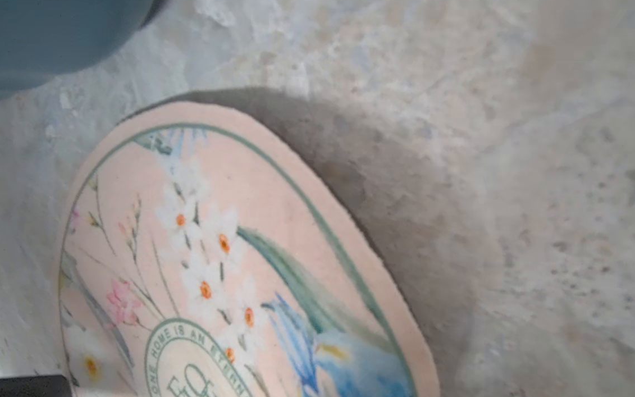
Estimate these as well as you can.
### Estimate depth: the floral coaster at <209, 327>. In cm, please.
11.7 centimeters

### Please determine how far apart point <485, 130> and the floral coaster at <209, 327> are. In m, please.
0.094 meters

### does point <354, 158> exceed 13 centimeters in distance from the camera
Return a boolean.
False

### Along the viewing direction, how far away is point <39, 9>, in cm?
8.8 centimeters

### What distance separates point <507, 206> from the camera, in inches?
2.8 inches

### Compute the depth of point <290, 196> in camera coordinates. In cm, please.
9.4 centimeters

